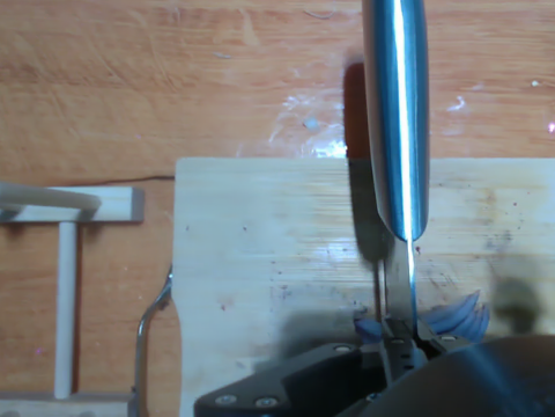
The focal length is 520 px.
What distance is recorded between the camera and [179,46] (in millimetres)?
327

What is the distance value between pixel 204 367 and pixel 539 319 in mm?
185

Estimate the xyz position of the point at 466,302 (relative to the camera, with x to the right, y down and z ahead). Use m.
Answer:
(0.103, 0.052, 0.280)

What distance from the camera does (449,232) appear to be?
28.5 cm

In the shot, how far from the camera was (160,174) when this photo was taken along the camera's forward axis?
322 millimetres

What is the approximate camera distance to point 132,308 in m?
0.315

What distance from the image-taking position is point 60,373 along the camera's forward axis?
0.303 meters

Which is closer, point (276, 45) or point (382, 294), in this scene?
point (382, 294)

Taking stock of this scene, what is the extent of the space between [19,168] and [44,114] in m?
0.036

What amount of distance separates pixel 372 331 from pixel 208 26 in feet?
0.679

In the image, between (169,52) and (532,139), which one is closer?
(532,139)

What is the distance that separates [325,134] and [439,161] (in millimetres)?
70

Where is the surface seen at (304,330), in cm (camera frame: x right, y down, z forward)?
(1.5, 6.7, 28.7)

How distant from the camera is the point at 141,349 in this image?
12.19 inches

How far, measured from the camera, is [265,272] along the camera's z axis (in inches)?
11.49

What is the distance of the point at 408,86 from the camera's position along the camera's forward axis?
0.179m

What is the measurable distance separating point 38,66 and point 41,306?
14.5 centimetres

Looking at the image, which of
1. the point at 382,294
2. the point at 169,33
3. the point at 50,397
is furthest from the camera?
the point at 169,33

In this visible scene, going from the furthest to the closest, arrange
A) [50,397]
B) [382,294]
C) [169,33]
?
[169,33]
[50,397]
[382,294]

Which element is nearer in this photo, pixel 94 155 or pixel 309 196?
pixel 309 196

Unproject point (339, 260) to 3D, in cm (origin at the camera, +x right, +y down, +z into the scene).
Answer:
(3.4, 2.9, 28.9)

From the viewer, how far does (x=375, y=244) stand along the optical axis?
28.8 cm

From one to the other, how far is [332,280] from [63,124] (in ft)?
0.619
